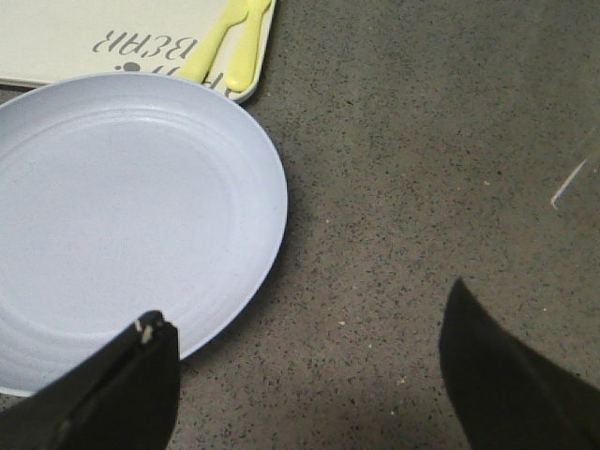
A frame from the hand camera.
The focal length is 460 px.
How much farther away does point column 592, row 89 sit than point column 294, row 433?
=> It's 14.9 cm deeper.
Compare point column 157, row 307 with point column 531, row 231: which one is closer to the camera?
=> It looks like point column 157, row 307 is nearer.
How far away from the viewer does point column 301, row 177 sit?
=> Its depth is about 33.1 cm.
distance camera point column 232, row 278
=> Depth: 27.7 cm.
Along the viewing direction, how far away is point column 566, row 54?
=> Its depth is about 41.4 cm.
